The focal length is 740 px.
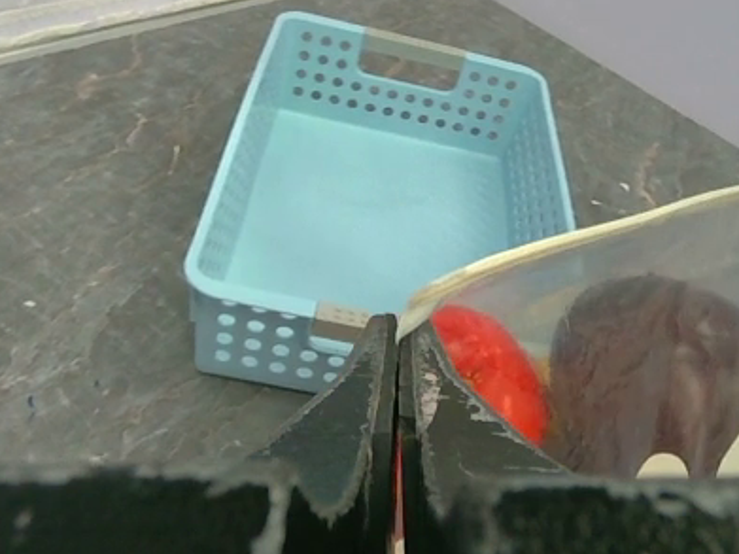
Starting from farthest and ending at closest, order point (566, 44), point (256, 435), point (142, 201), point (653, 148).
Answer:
1. point (566, 44)
2. point (653, 148)
3. point (142, 201)
4. point (256, 435)

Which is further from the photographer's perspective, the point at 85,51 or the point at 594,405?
the point at 85,51

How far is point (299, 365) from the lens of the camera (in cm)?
38.9

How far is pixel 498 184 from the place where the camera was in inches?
23.10

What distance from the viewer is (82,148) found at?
52.0cm

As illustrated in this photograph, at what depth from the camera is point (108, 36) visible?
622 mm

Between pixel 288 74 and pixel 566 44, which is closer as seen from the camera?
pixel 288 74

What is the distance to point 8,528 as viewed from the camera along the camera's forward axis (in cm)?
3.4

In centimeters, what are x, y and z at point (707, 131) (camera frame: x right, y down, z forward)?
(35.3, -15.1, 74.2)

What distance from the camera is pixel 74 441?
0.372 m

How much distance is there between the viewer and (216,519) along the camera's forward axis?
0.110 ft

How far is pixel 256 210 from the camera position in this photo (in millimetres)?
506

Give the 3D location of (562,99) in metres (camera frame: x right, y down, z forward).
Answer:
(0.193, -0.177, 0.720)

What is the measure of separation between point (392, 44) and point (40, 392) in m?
0.342

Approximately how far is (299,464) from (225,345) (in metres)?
0.313

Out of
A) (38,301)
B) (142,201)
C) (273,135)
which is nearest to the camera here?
(38,301)

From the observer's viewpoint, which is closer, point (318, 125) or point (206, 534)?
point (206, 534)

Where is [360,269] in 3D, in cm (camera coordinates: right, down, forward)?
(-0.6, -0.5, 48.9)

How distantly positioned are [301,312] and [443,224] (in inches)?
8.50

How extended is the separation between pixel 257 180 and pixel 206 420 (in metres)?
0.197

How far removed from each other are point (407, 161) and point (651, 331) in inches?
15.39

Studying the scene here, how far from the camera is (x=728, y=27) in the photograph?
716 millimetres

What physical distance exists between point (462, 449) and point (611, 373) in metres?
0.137
